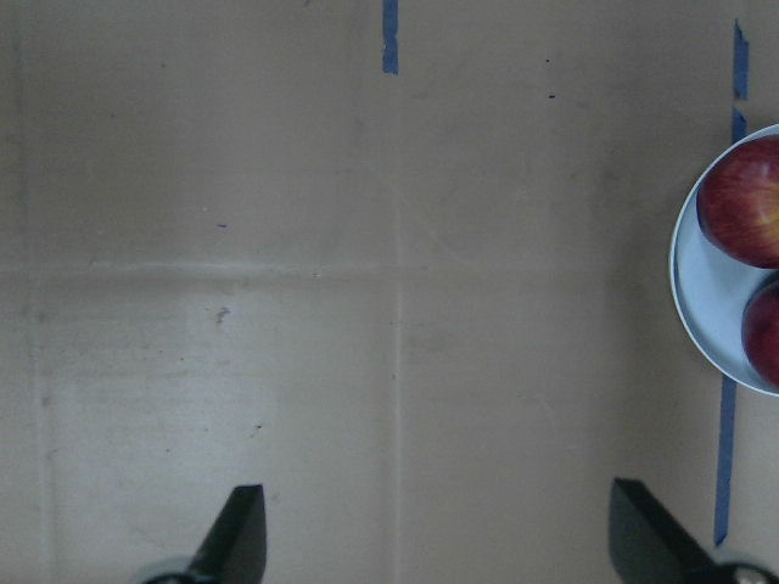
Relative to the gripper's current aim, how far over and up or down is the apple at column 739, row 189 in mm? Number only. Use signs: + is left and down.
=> (-183, -100)
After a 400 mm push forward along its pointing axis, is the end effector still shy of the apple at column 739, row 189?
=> Nope
